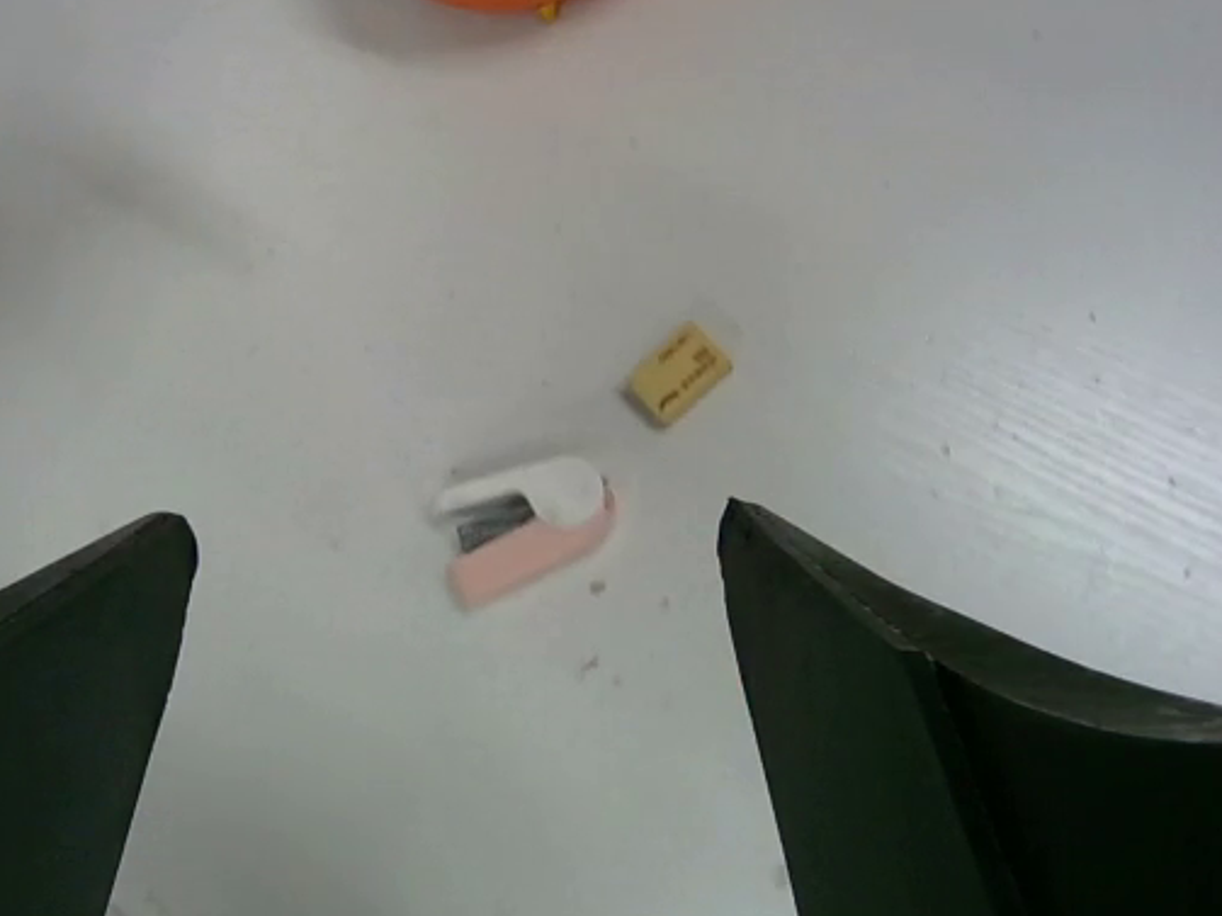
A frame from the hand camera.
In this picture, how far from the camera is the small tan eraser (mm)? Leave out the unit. 339
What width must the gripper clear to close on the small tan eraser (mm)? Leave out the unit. 22
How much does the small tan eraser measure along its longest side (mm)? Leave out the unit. 34
